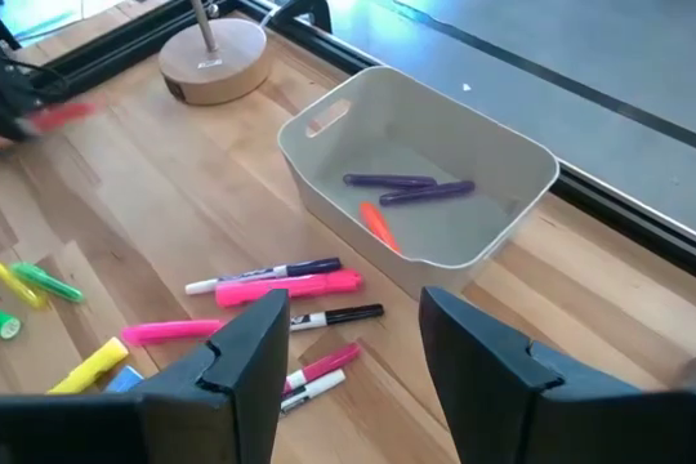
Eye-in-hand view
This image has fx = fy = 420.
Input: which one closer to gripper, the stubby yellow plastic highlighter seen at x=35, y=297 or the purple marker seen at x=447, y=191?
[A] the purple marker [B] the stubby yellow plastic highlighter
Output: A
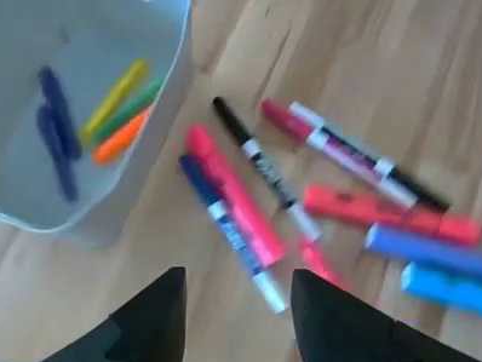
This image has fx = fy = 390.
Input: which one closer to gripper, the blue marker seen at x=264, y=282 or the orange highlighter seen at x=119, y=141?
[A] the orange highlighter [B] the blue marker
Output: B
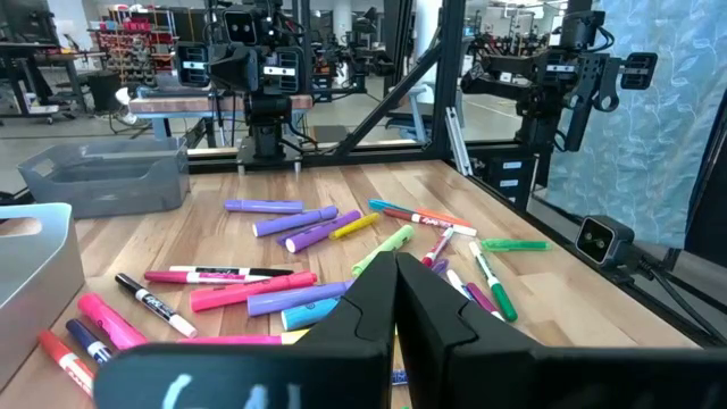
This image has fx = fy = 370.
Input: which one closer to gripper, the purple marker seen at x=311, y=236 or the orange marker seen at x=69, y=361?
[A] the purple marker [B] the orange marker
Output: B
